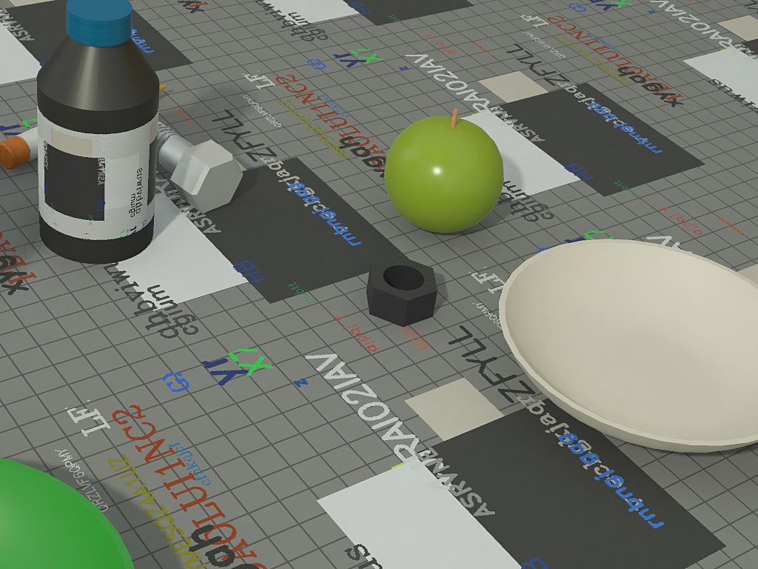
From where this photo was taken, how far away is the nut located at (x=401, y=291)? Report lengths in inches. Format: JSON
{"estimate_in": 26.9}
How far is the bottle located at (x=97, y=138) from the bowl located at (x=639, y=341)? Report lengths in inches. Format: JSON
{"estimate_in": 11.2}
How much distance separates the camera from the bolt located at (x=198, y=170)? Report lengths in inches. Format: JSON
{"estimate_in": 28.7}
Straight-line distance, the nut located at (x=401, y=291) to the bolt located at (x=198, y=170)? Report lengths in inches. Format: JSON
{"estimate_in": 5.2}
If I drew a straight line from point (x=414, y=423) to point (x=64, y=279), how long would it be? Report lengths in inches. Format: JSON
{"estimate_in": 7.5}
